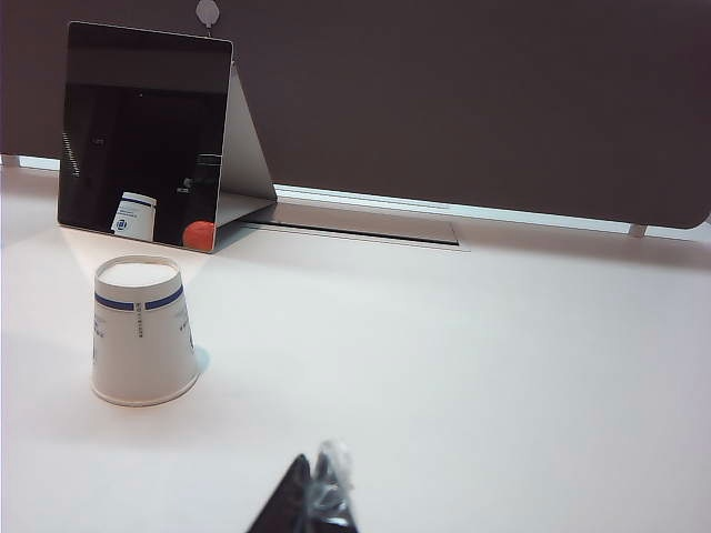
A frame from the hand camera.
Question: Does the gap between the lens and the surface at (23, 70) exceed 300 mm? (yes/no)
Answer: Yes.

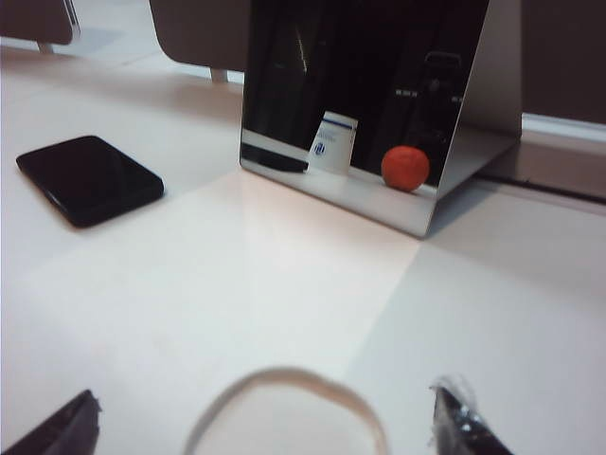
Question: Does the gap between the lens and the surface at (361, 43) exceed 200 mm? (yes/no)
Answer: Yes.

